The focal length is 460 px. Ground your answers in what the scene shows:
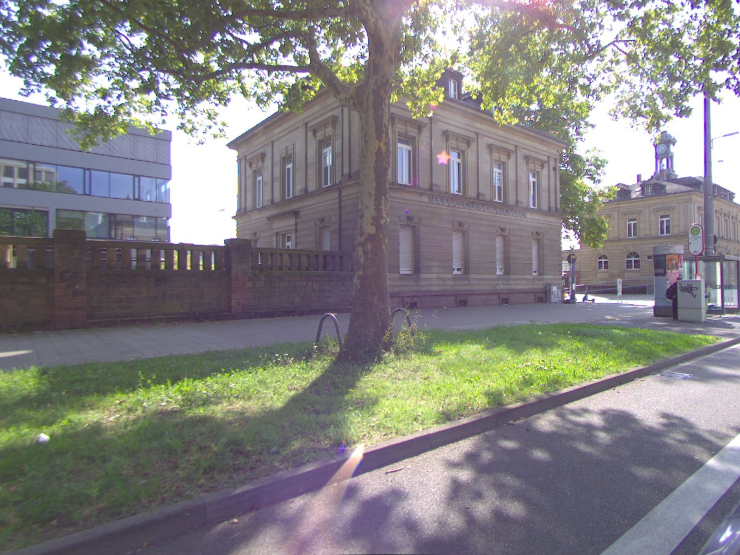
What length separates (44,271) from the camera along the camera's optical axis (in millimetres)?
12286

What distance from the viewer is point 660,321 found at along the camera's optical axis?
1528cm

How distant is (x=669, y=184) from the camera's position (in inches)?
1926

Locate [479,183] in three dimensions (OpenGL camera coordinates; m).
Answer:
(5.68, 4.65, -23.42)

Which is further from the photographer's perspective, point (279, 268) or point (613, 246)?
point (613, 246)

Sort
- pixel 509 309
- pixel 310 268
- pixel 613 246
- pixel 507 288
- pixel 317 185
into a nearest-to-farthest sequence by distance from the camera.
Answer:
pixel 310 268 < pixel 509 309 < pixel 317 185 < pixel 507 288 < pixel 613 246

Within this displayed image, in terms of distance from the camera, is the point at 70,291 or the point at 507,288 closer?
the point at 70,291

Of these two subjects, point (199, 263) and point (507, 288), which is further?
point (507, 288)

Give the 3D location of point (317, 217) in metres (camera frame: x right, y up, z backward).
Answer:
(-2.37, 2.67, -21.14)

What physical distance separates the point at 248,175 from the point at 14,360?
69.1ft

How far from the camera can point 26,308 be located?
1205 cm

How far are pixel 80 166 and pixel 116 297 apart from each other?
3596cm

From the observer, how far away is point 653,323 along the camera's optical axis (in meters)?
14.6

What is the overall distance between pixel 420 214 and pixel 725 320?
11964 mm

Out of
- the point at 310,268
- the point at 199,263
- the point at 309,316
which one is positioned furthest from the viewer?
the point at 310,268

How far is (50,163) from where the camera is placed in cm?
4094

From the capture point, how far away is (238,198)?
93.8 ft

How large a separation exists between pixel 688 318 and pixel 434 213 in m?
10.8

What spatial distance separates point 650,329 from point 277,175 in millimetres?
18959

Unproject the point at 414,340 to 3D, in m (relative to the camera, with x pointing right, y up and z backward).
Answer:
(0.82, -1.13, -8.52)

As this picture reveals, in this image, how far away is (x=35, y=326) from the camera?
475 inches

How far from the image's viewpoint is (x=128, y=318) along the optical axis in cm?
1338

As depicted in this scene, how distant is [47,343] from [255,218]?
17249mm
